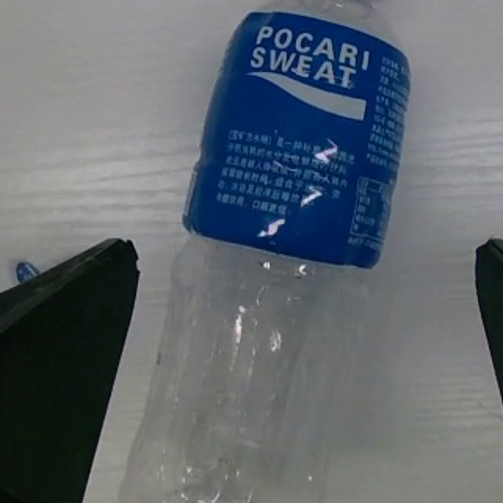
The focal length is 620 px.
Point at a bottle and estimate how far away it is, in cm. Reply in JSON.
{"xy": [285, 217], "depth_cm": 17.2}
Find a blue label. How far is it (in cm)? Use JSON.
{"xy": [296, 173], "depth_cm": 17.3}
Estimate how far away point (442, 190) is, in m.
0.24
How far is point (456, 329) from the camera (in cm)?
23.5
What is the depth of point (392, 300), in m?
0.23
